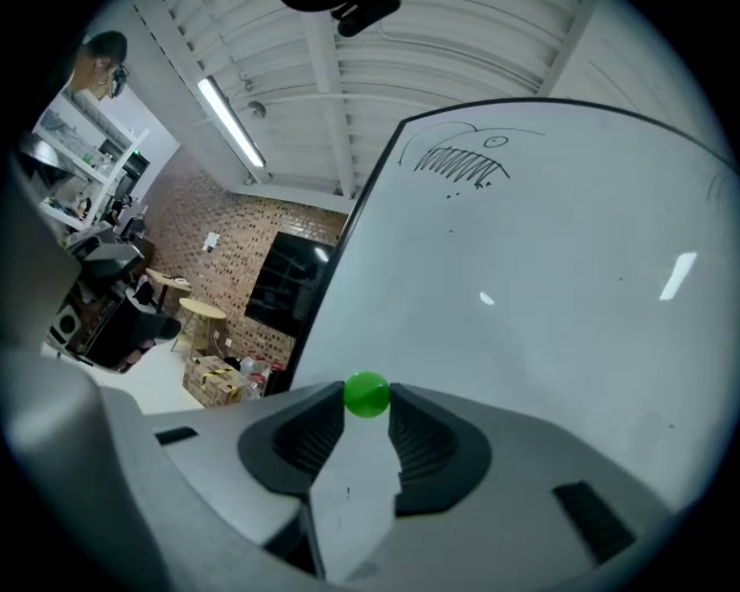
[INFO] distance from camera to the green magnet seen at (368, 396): 10cm
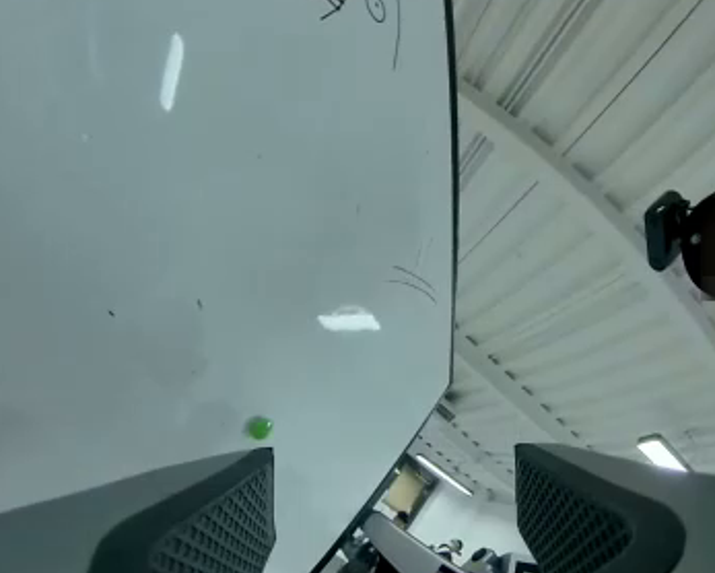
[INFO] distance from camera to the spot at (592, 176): 129cm
